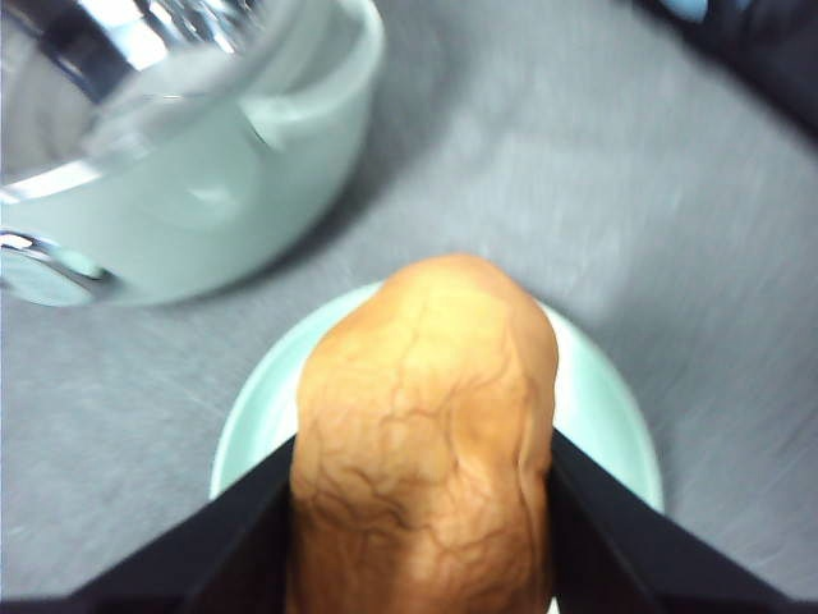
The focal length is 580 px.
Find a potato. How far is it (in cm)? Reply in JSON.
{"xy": [422, 461], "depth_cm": 9.3}
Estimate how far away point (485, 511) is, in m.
0.091
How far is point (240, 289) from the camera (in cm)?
33.3
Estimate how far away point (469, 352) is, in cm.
9.9
